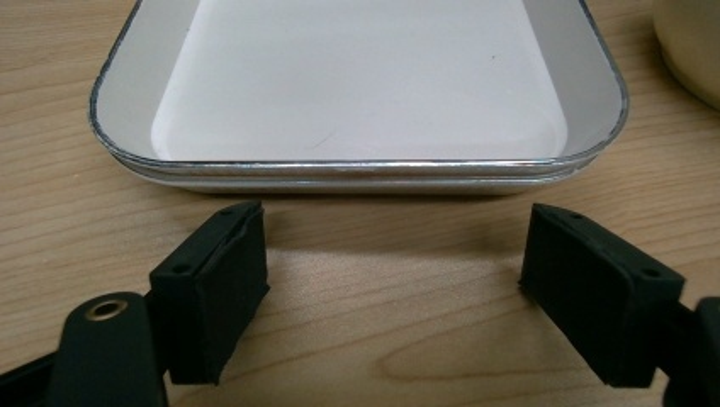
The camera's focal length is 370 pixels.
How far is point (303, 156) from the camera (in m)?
0.119
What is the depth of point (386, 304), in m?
0.100
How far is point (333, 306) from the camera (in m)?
0.100
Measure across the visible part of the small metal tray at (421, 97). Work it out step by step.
Physical span ~ 15.1 cm
Edges: (92, 96), (625, 96)
Span in the image = 625 - 92 = 533 px
